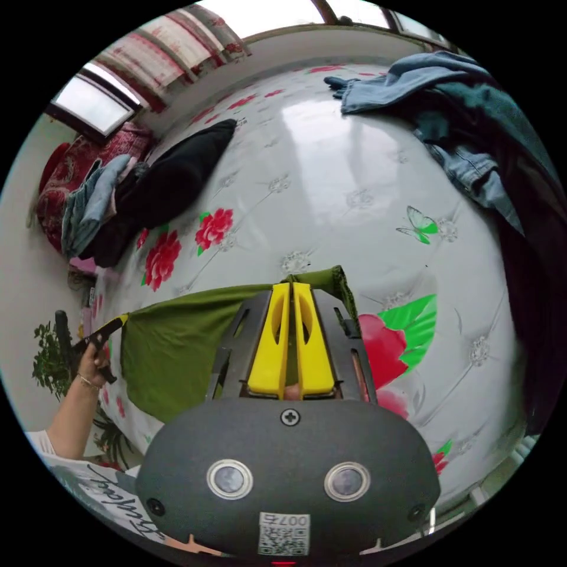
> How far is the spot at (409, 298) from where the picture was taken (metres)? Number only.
0.178
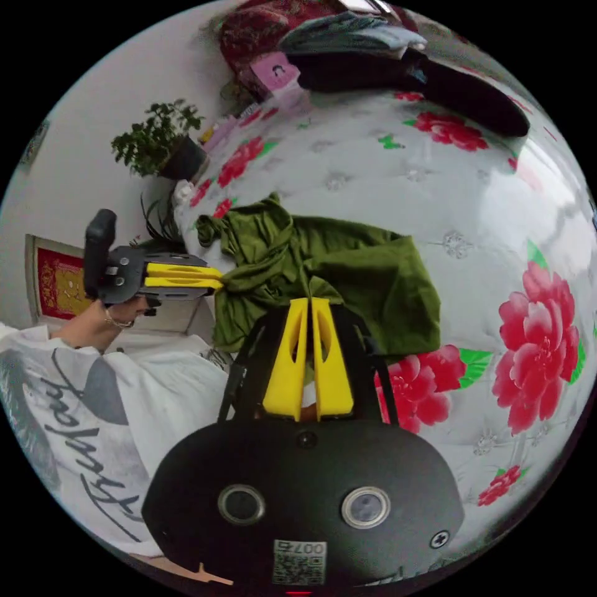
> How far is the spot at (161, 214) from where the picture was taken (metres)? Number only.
1.113
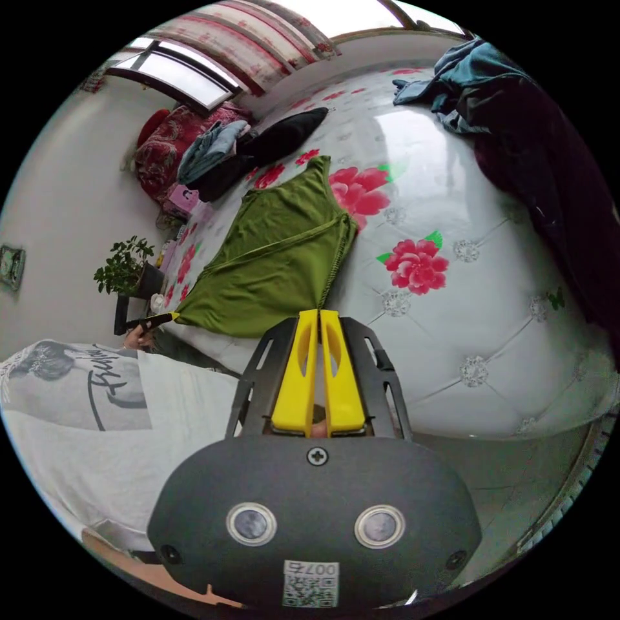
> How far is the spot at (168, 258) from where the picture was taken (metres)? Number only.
1.295
